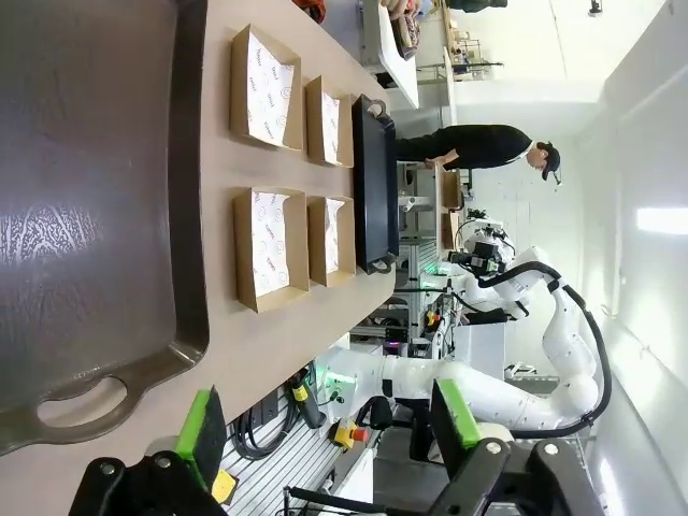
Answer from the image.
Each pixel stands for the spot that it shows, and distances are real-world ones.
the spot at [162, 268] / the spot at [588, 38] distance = 416.2cm
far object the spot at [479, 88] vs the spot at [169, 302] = the spot at [479, 88]
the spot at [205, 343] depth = 34.8cm
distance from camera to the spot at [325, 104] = 63.9cm
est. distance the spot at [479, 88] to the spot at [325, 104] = 329.7cm
